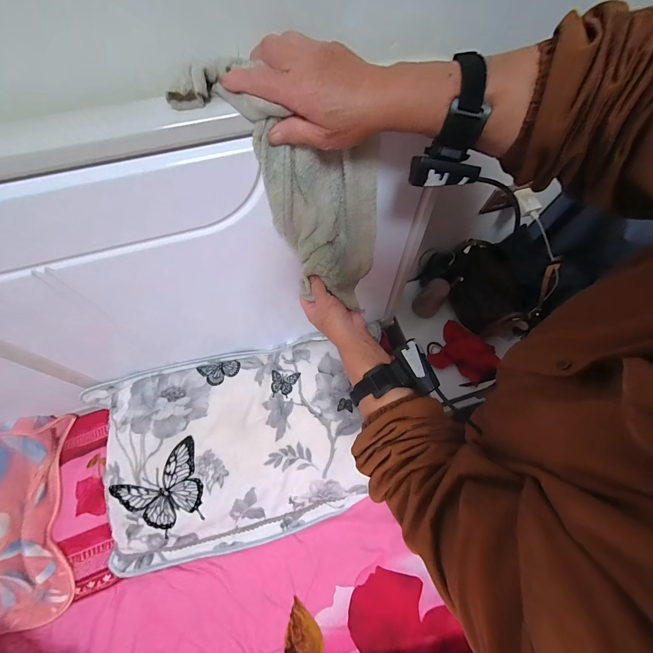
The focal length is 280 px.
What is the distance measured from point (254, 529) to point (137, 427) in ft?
1.128

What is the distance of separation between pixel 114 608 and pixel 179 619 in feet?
0.447

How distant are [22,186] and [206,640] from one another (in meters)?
0.820

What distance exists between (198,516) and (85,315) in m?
0.476

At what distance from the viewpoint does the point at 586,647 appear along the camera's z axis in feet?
0.380

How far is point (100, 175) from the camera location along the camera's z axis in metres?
0.301

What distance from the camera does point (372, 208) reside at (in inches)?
16.38

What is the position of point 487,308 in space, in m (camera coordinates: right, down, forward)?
(0.473, -0.051, 0.817)

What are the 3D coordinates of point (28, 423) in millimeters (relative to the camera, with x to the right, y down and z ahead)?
(-694, 227, 649)

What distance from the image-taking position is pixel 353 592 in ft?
1.923

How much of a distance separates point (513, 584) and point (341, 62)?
404mm

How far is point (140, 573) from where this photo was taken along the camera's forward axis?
59.3 cm

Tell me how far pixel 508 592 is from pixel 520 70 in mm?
378

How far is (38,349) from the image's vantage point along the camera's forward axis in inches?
20.37

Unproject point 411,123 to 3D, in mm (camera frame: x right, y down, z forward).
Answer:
(82, -198, 271)

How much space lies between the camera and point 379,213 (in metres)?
0.458

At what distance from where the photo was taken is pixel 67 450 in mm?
684

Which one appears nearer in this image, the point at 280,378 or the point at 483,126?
the point at 483,126

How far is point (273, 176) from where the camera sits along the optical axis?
1.095ft

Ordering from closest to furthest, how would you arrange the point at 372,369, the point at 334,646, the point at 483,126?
1. the point at 483,126
2. the point at 372,369
3. the point at 334,646

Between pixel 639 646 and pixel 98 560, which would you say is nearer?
pixel 639 646

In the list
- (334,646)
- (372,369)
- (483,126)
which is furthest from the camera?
(334,646)
